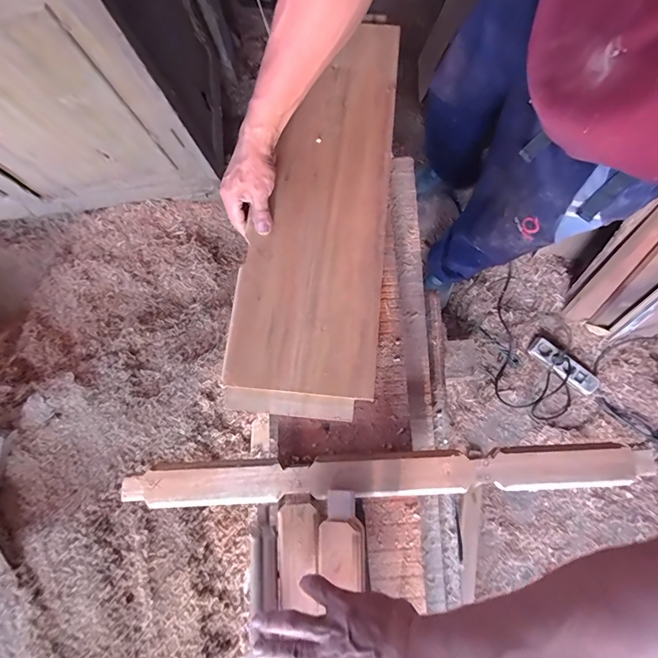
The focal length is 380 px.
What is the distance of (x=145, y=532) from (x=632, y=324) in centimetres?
142.9

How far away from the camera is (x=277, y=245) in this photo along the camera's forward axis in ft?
1.773

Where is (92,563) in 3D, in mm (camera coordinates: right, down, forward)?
(-502, 499, 815)

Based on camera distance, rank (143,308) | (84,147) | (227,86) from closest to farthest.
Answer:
(84,147)
(143,308)
(227,86)

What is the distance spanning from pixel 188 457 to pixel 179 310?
42.6cm

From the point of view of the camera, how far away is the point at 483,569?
112.9cm

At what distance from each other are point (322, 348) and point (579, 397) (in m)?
1.130

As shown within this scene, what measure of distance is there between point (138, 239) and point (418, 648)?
1224 mm

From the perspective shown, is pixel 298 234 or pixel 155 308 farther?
pixel 155 308

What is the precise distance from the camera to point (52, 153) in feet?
3.017

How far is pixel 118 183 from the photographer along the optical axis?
1069 millimetres

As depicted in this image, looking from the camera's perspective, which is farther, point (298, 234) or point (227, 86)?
point (227, 86)

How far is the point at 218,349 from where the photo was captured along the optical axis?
3.380 ft

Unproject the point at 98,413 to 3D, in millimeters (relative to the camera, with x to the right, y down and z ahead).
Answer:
(-587, 215, 971)

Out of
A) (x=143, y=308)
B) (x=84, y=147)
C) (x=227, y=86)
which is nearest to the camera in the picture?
(x=84, y=147)

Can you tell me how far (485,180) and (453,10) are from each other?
2.536 ft

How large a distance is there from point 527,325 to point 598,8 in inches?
39.72

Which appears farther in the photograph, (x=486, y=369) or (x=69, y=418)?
(x=486, y=369)

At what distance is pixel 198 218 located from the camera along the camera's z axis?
119.1cm

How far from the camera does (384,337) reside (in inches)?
21.22

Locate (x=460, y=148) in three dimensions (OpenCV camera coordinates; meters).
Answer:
(0.410, -0.565, 1.160)

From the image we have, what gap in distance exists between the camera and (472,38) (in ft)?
1.991

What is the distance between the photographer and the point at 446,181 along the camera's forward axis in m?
1.204
